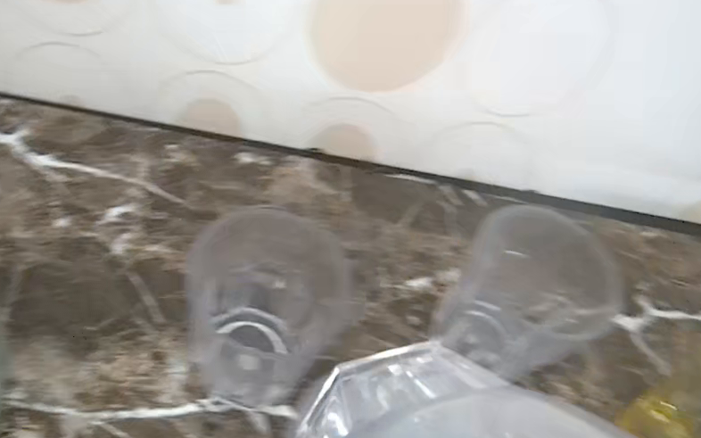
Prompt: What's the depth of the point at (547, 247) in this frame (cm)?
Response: 38.8 centimeters.

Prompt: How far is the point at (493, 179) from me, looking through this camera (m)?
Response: 0.553 meters.

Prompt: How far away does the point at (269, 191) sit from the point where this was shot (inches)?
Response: 17.7 inches.

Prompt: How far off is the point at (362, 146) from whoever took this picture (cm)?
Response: 52.0 centimeters.

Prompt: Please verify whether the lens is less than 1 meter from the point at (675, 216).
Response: Yes.

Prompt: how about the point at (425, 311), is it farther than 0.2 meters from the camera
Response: Yes.

